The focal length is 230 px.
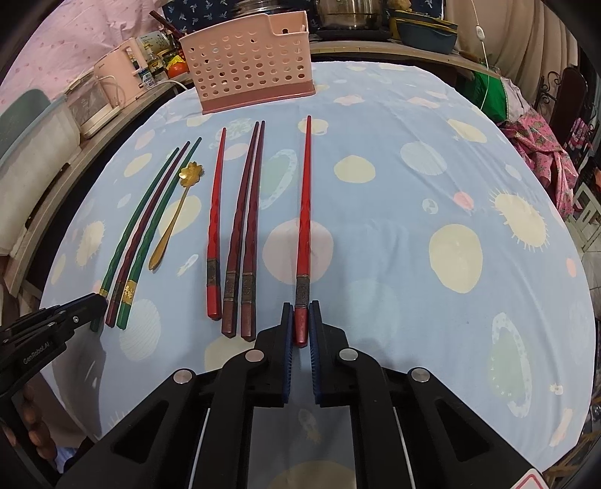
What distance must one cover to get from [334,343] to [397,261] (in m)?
0.076

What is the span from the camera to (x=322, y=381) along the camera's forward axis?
0.207 ft

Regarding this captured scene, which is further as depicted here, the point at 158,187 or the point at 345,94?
the point at 345,94

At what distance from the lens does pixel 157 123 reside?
34.0 cm

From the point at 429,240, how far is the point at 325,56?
68.2 centimetres

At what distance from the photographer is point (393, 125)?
0.699ft

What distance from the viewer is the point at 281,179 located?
0.610ft

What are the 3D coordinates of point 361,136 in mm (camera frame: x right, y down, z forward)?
(59, -115, 206)

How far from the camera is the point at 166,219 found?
185 millimetres

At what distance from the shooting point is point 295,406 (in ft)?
0.322

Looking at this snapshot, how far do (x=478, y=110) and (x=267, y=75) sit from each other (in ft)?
1.125

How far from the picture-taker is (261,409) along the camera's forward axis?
0.098 meters

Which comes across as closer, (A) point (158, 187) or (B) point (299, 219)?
(B) point (299, 219)

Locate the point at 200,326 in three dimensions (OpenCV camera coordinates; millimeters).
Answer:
(-62, 45, 128)

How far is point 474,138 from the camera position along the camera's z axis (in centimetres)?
19.4

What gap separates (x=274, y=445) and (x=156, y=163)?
1.067ft

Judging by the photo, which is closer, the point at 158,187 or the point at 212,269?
the point at 212,269

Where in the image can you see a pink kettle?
(116, 71)
